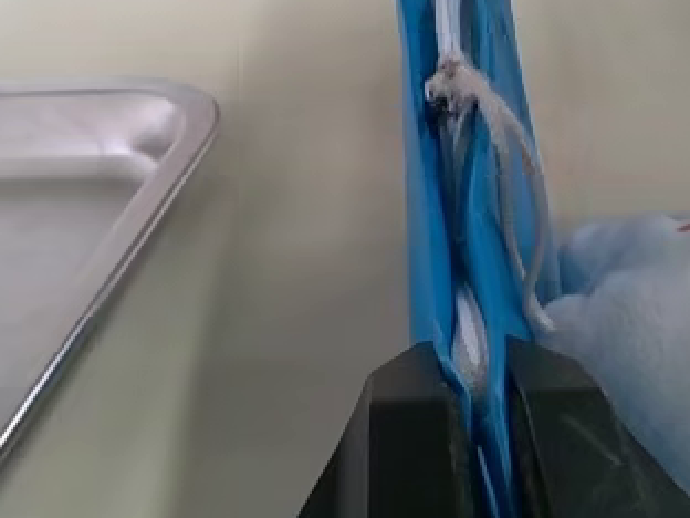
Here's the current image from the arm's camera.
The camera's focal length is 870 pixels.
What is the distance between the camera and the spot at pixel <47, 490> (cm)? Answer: about 19.5 cm
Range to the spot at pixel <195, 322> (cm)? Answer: about 23.3 cm
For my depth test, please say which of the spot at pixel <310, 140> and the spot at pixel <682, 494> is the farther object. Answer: the spot at pixel <310, 140>
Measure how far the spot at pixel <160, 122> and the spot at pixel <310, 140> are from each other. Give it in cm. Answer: about 5.1 cm
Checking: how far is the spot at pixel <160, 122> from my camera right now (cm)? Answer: about 29.0 cm
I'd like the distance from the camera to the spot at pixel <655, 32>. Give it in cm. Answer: about 32.5 cm
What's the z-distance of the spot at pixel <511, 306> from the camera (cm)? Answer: about 10.0 cm
